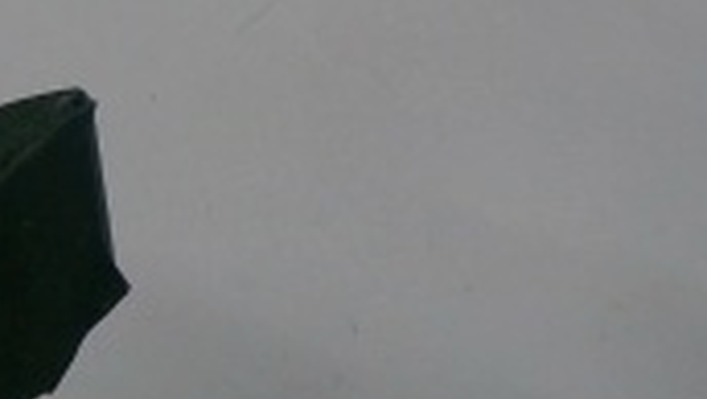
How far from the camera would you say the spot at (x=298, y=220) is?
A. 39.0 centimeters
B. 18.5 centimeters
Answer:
B
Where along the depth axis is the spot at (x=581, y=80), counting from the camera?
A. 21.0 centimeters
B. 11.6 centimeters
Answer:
A
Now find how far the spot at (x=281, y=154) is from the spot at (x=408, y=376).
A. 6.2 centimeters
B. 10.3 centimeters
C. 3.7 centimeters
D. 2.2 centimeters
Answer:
A
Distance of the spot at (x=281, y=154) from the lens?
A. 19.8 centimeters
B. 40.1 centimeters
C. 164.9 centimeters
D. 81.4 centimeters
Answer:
A
